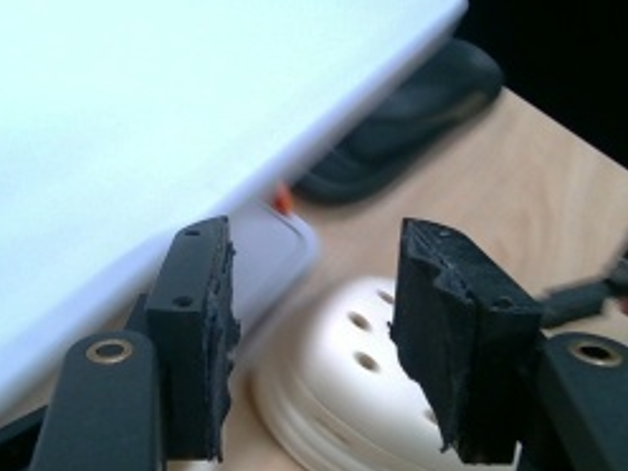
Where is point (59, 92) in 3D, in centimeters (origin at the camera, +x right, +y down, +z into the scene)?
(-5.7, -3.2, 11.9)

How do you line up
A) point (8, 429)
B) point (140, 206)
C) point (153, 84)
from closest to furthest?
point (8, 429) → point (140, 206) → point (153, 84)

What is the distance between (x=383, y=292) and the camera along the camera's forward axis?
0.848ft

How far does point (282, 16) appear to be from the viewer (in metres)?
0.168

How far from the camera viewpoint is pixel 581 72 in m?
0.788

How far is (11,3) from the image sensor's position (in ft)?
0.432

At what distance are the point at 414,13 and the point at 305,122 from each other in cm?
8.3

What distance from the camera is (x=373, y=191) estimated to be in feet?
1.265

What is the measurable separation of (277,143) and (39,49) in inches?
2.38

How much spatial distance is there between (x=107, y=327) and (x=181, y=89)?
6.5 cm

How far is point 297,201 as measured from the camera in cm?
36.6

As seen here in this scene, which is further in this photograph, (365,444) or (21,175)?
(365,444)

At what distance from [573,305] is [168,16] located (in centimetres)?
20.8

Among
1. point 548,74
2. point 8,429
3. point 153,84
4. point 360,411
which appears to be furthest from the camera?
point 548,74

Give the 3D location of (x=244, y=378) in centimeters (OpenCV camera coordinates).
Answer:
(-3.6, 7.3, 27.7)

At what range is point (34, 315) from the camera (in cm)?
8.7

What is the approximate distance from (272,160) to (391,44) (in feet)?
0.243

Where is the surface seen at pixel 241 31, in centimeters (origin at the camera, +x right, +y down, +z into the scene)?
(-2.1, -5.7, 15.6)

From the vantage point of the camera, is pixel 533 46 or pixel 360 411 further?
pixel 533 46

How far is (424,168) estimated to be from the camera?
43.4 centimetres

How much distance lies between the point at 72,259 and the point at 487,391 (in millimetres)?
72

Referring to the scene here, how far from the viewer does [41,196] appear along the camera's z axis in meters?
0.101

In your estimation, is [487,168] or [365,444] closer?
[365,444]
